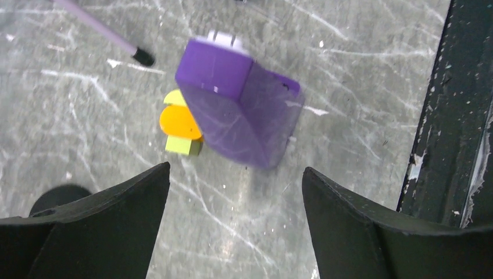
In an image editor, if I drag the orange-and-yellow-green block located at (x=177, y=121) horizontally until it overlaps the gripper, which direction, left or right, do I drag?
Right.
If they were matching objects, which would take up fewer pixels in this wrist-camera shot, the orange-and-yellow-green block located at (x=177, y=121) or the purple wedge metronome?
The orange-and-yellow-green block.
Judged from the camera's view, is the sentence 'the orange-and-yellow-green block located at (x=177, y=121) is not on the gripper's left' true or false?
False.
